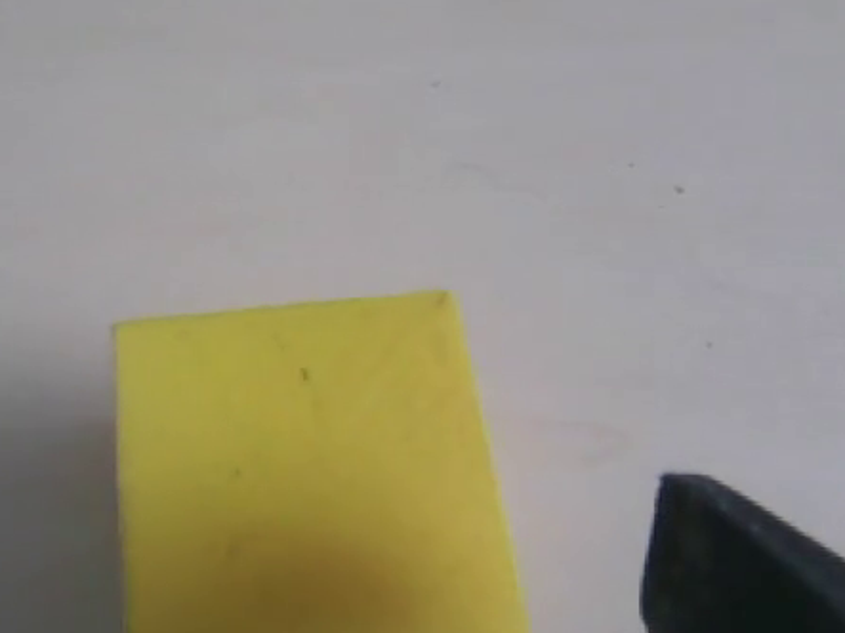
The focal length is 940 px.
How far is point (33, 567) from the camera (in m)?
0.200
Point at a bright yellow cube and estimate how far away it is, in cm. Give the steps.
Location: (315, 529)
Edges: (122, 516), (492, 475)
Apparent size = sqrt((492 - 122)**2 + (516 - 475)**2) = 372 px
True size ~ 5.8 cm
Distance = focal length * true size / apparent size = 940 * 5.8 / 372 = 14.7 cm
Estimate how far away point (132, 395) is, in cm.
15.2
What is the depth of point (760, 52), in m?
0.257
